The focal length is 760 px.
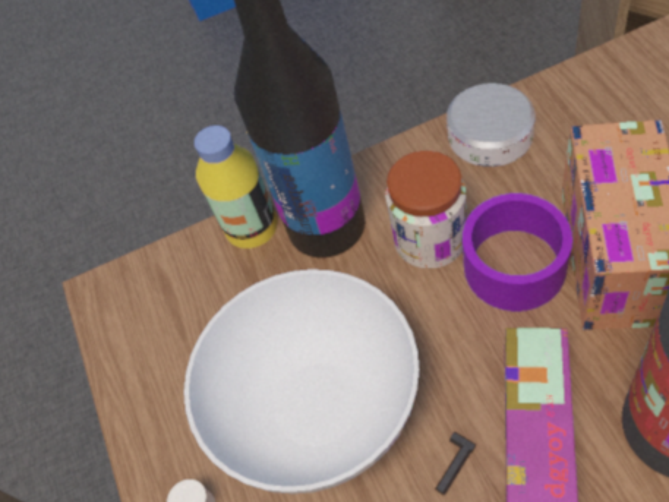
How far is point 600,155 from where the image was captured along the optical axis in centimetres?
60.6

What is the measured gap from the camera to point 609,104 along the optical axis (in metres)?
0.753

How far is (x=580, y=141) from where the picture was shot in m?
0.617

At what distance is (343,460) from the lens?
23.25 inches

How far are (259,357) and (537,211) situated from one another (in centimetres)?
27.0

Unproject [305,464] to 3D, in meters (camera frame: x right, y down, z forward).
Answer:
(-0.022, 0.166, 0.598)

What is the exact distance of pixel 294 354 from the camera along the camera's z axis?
654mm

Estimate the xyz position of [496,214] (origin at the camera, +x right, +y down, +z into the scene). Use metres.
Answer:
(0.144, -0.032, 0.666)

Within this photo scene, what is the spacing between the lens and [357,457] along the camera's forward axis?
58.4 centimetres

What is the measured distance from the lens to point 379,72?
2022mm

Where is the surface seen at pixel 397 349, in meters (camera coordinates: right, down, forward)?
(0.050, 0.078, 0.606)

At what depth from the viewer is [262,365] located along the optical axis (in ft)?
2.122

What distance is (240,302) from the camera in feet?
2.044
